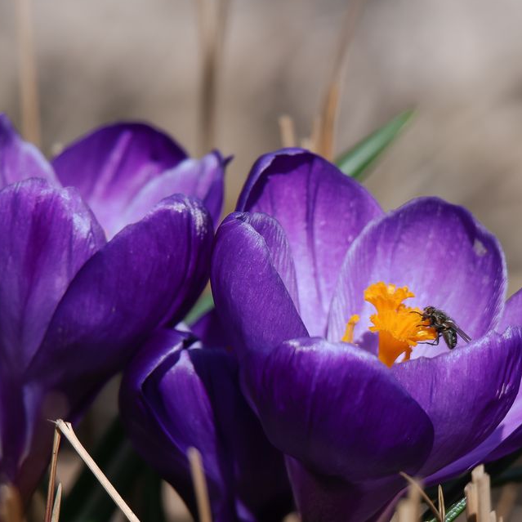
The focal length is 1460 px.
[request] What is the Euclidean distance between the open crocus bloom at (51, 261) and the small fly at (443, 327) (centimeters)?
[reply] 4.7 cm.
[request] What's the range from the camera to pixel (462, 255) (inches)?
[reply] 7.0 in.
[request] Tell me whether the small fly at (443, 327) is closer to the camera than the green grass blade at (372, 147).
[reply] Yep.
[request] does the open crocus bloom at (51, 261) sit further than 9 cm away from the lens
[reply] Yep.
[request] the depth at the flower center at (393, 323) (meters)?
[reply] 0.174 m.
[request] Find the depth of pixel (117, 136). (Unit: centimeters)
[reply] 20.2 cm.
